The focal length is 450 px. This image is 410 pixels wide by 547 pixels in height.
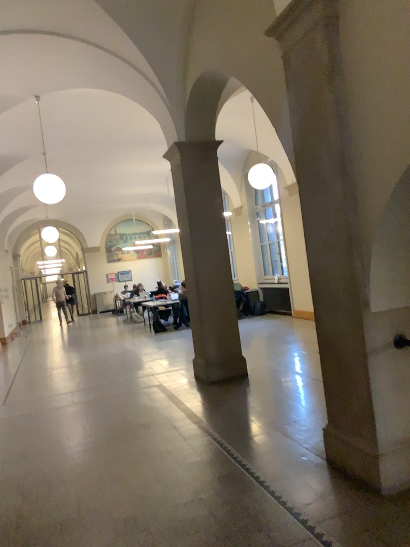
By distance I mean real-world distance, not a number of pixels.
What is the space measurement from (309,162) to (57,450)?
11.2 ft

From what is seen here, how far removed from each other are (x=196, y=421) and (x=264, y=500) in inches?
64.8

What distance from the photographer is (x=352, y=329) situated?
10.0 feet

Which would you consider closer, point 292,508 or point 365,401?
point 292,508

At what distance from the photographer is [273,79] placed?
12.3 ft

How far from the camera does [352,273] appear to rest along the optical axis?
2959mm

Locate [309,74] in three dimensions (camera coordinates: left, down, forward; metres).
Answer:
(-0.71, -1.30, 3.06)

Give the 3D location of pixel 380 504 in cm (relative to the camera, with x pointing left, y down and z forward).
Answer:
(-107, 144, 277)

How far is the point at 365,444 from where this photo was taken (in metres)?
2.96

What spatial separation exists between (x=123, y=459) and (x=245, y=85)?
3.52 meters

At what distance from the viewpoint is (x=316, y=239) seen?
10.6 feet

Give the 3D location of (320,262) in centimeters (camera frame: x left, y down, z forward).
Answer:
(-82, -3, 320)

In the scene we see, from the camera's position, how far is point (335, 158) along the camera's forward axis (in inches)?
117

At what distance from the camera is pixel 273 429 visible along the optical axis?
4.11 meters

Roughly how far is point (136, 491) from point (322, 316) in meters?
1.84

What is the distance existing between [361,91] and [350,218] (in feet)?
2.51

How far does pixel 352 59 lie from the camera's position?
2801 millimetres

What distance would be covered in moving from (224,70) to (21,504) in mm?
4287

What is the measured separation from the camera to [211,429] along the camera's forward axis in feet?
13.9
